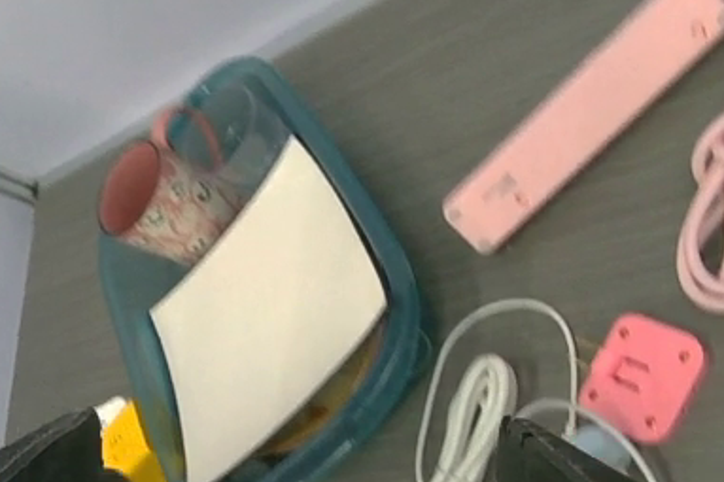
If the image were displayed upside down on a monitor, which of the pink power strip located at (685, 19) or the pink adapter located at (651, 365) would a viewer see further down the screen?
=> the pink power strip
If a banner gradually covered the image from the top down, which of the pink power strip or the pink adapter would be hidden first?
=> the pink power strip
